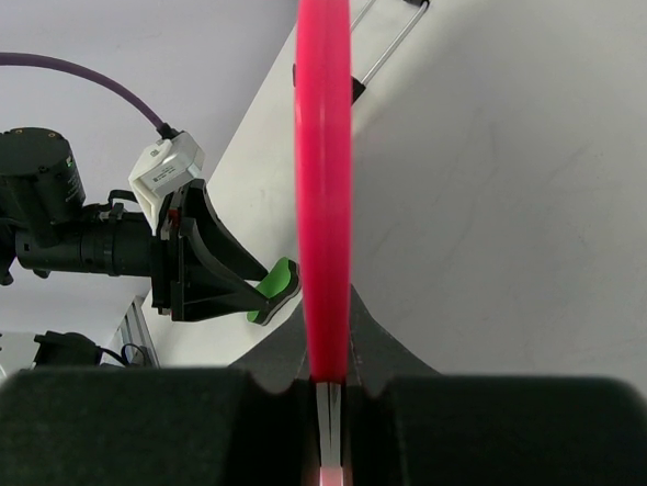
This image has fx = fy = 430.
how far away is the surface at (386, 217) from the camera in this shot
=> 35.9cm
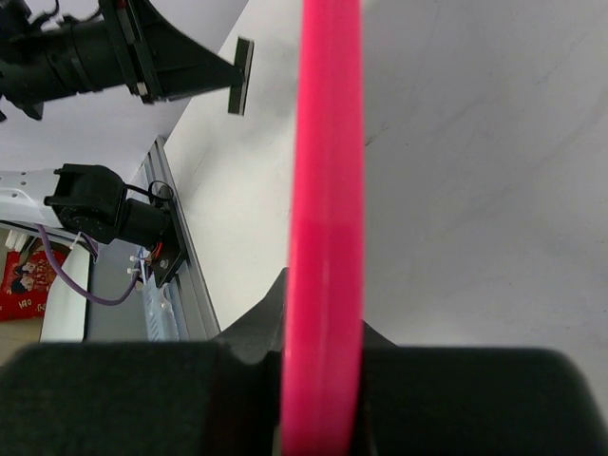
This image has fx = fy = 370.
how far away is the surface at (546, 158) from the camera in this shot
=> 20.4cm
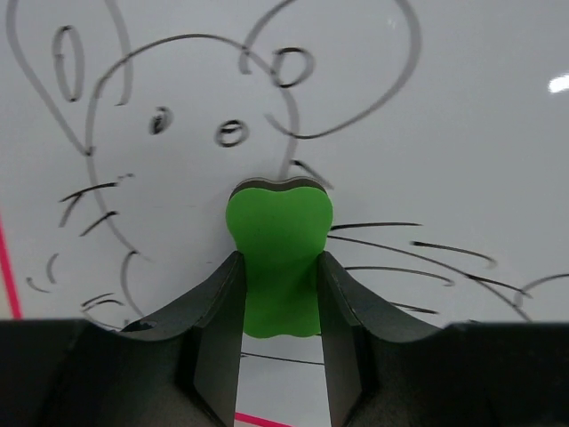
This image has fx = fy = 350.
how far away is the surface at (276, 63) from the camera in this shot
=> 13.4cm
